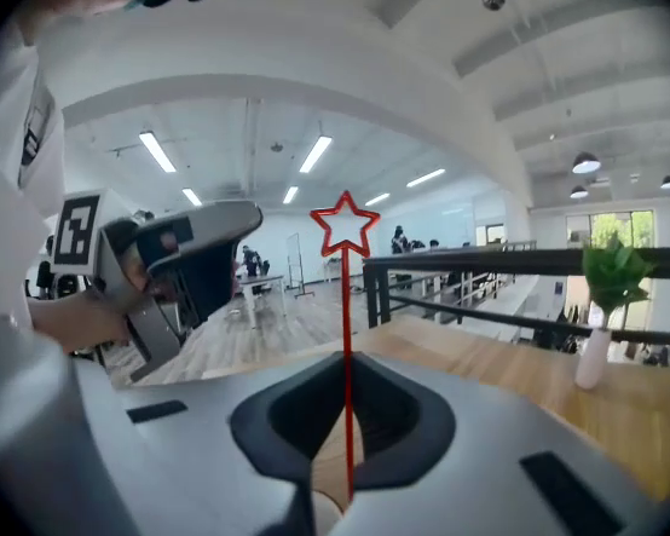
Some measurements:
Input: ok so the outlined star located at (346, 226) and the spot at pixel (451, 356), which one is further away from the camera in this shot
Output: outlined star located at (346, 226)
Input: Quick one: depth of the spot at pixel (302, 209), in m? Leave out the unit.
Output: 6.465
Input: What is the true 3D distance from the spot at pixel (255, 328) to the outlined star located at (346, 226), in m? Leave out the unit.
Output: 4.601
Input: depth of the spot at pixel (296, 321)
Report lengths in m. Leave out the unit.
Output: 3.206
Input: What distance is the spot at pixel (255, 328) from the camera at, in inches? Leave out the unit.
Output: 117.3
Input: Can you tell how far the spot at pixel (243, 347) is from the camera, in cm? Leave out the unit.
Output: 229.3
